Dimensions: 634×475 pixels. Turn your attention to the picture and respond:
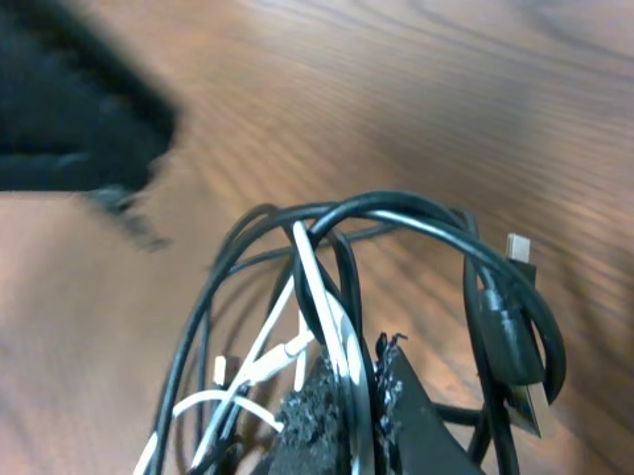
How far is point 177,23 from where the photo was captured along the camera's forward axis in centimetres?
55.1

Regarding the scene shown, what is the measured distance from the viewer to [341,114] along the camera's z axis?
1.029 ft

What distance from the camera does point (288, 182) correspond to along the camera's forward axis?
297mm

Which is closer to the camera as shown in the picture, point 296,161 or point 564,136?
point 564,136

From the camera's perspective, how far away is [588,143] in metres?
0.213

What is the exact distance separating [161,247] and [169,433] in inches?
5.32

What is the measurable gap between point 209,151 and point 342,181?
14.0cm

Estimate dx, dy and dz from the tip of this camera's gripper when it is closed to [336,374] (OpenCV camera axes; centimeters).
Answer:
(-0.3, -0.7, -0.9)

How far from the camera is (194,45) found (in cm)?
49.1

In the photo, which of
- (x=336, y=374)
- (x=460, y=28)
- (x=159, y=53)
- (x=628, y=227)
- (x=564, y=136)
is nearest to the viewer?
(x=336, y=374)

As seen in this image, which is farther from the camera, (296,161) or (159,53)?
(159,53)

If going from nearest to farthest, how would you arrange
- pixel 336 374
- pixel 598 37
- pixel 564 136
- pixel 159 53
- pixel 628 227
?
1. pixel 336 374
2. pixel 628 227
3. pixel 564 136
4. pixel 598 37
5. pixel 159 53

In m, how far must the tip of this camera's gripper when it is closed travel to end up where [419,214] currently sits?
0.044

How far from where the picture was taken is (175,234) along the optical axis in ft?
1.049

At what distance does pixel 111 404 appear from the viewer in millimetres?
259

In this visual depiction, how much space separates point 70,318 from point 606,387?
0.331 m

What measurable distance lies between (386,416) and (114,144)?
0.078m

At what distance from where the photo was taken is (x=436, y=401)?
18.0 cm

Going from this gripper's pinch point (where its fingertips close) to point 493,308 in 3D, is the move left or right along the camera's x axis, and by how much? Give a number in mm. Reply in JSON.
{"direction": "right", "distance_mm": 33}

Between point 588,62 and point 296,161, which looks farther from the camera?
point 296,161

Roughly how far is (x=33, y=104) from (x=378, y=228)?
18.1 cm

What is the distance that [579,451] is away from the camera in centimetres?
14.9

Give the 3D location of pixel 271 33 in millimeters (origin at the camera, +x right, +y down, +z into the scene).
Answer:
(-45, -204, 430)

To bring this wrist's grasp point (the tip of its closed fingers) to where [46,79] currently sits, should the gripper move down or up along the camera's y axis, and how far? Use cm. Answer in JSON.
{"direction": "up", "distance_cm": 6.5}

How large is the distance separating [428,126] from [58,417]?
291 millimetres

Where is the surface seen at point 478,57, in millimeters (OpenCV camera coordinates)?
(111, -123, 284)

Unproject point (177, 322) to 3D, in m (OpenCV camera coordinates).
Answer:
(-0.085, 0.053, 0.272)
